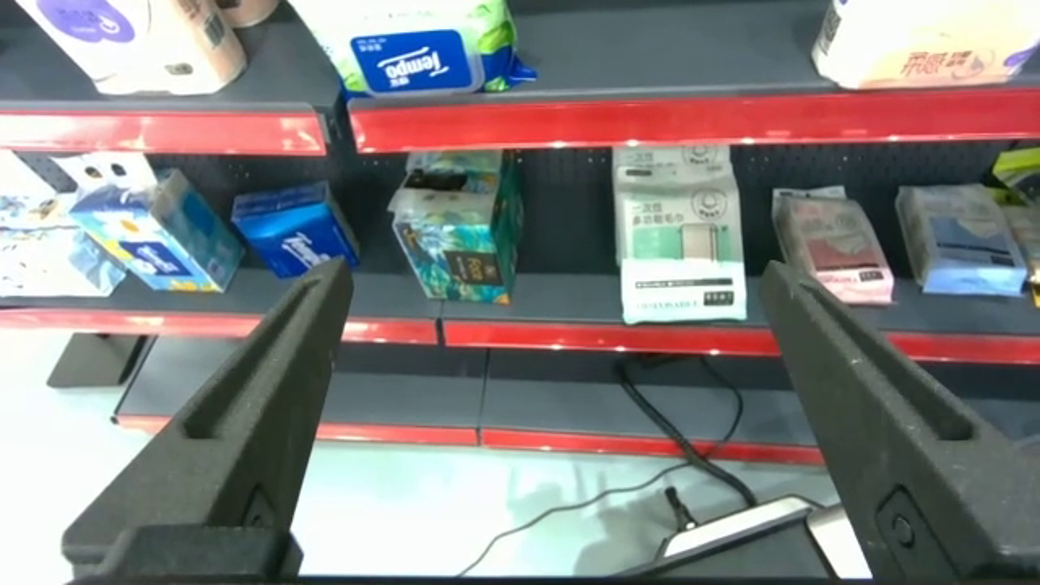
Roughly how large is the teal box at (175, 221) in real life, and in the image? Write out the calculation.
True size ≈ 15.8 cm
Edge pixels: (128, 268), (201, 196)
Size in the image = √((201 - 128)² + (268 - 196)²) = 103 px
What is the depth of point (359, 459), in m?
1.213
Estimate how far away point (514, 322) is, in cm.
78.4
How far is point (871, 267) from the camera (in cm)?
75.5
